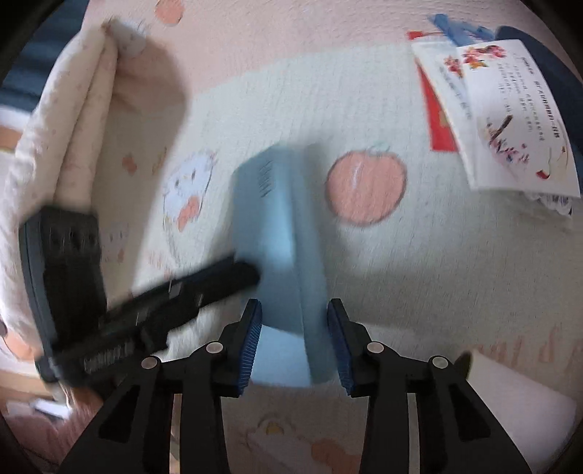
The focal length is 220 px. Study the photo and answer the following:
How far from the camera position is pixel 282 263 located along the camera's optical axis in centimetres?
13.1

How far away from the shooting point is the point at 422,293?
0.372ft

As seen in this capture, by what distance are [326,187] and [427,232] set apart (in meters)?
0.08

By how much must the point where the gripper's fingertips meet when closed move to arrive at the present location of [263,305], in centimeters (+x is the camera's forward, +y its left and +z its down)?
(0.1, 1.8, -0.1)

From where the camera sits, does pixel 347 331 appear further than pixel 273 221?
No

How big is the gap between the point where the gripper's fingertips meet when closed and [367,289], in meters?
0.05

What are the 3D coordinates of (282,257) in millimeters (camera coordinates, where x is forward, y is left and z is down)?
(131, 5, 7)

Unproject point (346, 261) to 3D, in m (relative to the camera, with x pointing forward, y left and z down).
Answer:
(0.143, -0.036, 0.010)

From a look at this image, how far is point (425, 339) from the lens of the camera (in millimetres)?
107

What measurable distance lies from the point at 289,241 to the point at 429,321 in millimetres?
97

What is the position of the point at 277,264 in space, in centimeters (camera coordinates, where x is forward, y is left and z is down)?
(13.2, 0.8, 1.1)

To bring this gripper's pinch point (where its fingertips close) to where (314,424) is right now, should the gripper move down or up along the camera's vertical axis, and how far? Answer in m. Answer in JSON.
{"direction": "down", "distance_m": 0.098}

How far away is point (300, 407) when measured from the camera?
0.14 meters

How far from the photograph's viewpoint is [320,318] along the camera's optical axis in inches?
4.77

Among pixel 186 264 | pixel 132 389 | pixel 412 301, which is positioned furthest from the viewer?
pixel 186 264

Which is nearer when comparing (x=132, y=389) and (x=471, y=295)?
(x=132, y=389)

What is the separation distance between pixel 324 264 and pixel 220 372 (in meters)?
0.10

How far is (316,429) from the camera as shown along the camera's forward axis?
12.6 centimetres

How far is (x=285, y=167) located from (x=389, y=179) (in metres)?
0.07

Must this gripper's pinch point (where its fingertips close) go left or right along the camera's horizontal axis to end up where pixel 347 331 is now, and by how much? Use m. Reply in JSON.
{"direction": "right", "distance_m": 0.024}

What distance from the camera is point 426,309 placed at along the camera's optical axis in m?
0.11

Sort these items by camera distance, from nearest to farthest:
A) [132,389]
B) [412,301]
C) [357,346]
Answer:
[132,389]
[357,346]
[412,301]

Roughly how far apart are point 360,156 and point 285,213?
0.07m

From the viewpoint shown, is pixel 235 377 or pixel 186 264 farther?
pixel 186 264

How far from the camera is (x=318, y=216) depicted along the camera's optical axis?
0.16 metres

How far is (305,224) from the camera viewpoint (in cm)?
14.5

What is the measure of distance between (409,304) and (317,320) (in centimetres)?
5.6
